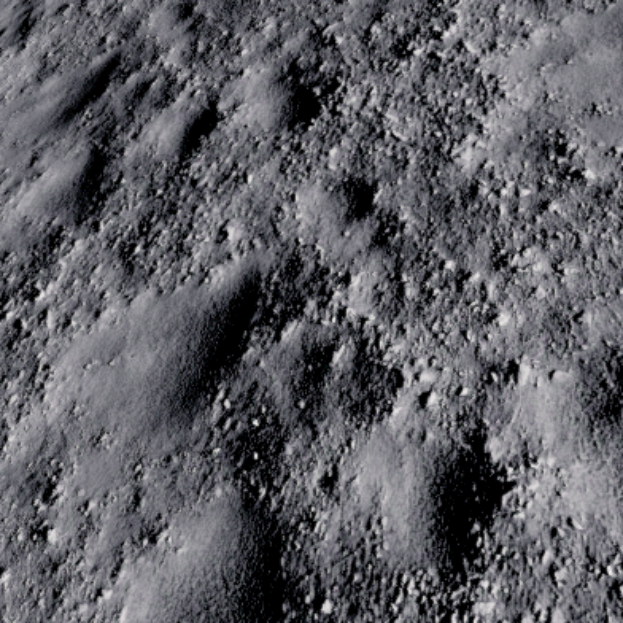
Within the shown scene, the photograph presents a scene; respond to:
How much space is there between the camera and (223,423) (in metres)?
3.25

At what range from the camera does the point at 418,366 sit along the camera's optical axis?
9.72ft

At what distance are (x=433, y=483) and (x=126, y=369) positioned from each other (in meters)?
2.33

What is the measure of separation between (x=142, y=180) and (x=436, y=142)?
2.69 m

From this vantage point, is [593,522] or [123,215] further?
[123,215]

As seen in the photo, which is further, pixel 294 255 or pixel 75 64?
pixel 75 64

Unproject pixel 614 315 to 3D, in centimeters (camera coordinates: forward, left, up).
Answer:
(269, -171, -2)

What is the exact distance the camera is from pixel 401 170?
12.6 ft

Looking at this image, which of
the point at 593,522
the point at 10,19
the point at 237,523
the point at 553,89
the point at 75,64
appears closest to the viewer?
the point at 593,522

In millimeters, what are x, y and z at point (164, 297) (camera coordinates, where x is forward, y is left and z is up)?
(4030, 1083, 86)

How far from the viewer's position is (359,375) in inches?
121

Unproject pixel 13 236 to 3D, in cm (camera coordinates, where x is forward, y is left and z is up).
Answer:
(516, 272, 68)

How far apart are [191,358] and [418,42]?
3.39m

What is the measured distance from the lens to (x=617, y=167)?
10.5 ft

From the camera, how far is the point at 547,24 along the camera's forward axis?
415cm

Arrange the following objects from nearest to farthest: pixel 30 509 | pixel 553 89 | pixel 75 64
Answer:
pixel 30 509 → pixel 553 89 → pixel 75 64

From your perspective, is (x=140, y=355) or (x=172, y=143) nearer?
(x=140, y=355)

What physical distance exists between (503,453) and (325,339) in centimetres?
132

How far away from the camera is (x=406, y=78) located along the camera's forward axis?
4.40 metres

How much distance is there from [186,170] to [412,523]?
11.9ft

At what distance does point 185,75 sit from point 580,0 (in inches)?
151

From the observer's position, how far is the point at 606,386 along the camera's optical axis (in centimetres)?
250

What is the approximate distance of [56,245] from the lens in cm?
485
